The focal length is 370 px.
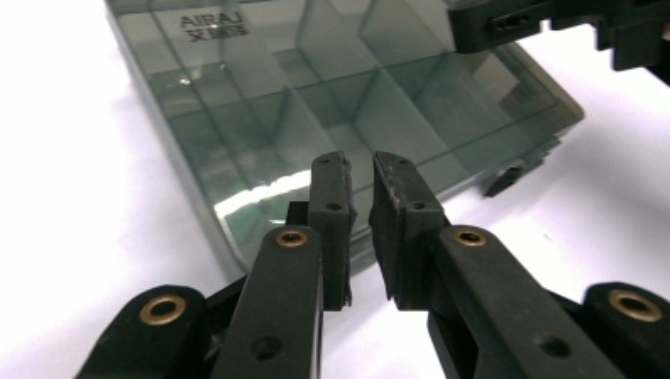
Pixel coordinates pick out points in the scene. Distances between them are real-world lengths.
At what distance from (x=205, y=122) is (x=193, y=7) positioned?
63mm

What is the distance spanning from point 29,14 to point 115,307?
15.6 cm

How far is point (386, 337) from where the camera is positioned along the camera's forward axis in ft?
0.492

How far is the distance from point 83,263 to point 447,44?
0.647 feet

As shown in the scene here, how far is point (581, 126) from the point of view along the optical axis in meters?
0.276

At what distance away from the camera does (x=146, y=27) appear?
14.3 centimetres

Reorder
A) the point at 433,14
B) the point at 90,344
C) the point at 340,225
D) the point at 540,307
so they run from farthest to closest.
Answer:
1. the point at 433,14
2. the point at 90,344
3. the point at 340,225
4. the point at 540,307

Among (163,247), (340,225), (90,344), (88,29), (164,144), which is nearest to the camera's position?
(340,225)

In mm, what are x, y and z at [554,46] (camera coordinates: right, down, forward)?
(201, -131, 332)

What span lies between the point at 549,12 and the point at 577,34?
0.853 feet

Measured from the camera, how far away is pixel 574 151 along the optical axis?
0.256 metres

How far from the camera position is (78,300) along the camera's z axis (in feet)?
0.410

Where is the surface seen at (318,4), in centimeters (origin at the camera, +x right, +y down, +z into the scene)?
(-0.8, -9.4, 18.5)

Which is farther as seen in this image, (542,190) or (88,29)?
(542,190)

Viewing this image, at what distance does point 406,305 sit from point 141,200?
11.7cm

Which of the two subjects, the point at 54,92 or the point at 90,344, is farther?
the point at 54,92

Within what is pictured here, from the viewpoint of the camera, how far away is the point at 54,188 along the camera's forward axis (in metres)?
0.141

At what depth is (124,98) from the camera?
0.170 meters

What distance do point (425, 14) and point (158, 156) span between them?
0.163 meters

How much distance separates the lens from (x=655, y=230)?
0.238m

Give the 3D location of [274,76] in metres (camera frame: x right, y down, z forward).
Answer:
(-0.024, -0.046, 0.150)

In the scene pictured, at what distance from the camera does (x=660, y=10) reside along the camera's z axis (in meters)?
0.134

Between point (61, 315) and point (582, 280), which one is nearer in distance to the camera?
point (61, 315)
